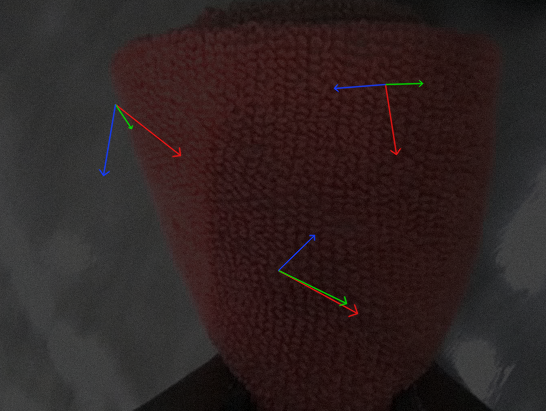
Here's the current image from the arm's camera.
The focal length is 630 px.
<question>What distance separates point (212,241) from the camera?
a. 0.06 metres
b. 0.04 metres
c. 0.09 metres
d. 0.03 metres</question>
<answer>c</answer>
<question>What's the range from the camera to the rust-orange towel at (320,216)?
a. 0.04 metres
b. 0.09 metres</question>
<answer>b</answer>
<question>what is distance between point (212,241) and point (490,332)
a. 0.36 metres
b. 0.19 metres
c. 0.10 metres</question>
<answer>c</answer>
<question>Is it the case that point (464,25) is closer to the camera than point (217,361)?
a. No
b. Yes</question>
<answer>a</answer>
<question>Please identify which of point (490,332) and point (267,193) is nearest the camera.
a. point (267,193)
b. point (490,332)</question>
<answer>a</answer>
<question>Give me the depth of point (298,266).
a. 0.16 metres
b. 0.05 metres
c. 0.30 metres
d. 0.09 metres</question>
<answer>d</answer>
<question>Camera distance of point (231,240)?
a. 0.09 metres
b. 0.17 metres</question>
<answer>a</answer>
